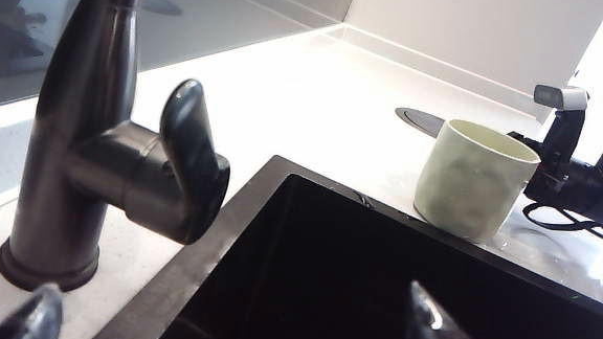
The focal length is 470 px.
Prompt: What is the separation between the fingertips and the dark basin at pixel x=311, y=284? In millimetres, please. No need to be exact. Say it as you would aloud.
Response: three hundred eighty-eight millimetres

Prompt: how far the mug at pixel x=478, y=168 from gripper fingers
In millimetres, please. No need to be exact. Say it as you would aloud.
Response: three hundred eighty-one millimetres

